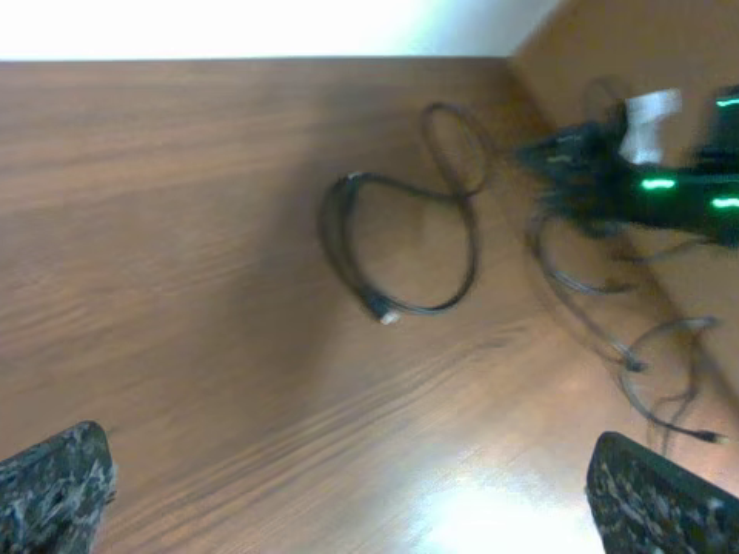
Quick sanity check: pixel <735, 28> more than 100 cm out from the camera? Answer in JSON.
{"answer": false}
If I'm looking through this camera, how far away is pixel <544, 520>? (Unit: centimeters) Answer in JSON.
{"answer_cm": 49.1}
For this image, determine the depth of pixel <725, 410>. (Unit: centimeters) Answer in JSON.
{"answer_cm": 75.7}
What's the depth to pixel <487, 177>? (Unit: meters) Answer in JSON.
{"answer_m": 0.707}
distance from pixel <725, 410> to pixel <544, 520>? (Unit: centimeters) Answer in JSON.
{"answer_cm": 45.5}
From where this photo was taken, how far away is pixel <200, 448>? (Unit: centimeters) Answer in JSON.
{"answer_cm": 36.1}
